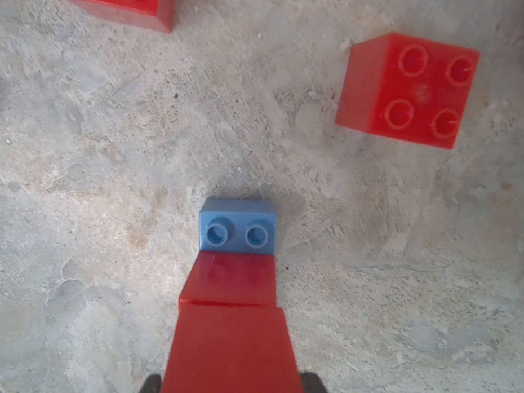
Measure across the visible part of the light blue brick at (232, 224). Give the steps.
True size ~ 3.2 cm
Endpoints: (199, 223), (276, 227)
Apparent size = sqrt((276 - 199)**2 + (227 - 223)**2) = 77 px
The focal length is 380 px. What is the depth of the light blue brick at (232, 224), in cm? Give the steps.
Depth = focal length * true size / apparent size = 380 * 3.2 / 77 = 15.8 cm
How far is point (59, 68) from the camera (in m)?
0.16
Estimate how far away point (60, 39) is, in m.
0.16
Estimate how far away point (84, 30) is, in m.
0.16
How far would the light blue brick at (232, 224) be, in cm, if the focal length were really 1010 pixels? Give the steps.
Depth = focal length * true size / apparent size = 1010 * 3.2 / 77 = 42.0 cm
